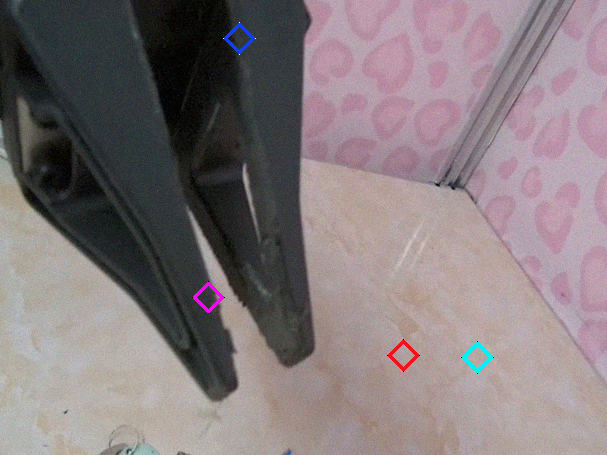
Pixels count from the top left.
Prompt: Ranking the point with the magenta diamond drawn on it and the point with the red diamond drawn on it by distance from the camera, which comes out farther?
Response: the point with the red diamond drawn on it

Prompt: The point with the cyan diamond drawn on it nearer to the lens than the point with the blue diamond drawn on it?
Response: no

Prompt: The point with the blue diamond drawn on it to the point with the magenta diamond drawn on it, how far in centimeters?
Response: around 5.2 cm

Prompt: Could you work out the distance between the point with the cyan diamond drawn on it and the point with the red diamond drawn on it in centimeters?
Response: around 8.4 cm

